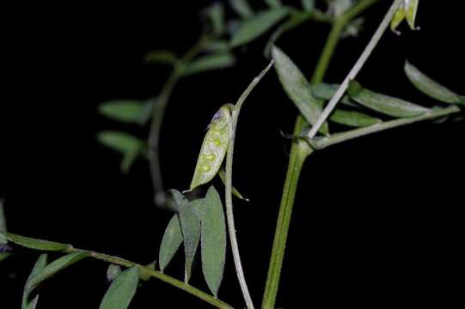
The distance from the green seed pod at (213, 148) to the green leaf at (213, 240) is 0.018 m.
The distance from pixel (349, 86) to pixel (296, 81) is 0.012 m.
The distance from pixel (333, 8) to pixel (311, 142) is 0.072 m.
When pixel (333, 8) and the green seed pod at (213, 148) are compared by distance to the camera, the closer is the green seed pod at (213, 148).
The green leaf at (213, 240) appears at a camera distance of 0.165 m.
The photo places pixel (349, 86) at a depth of 0.181 m.
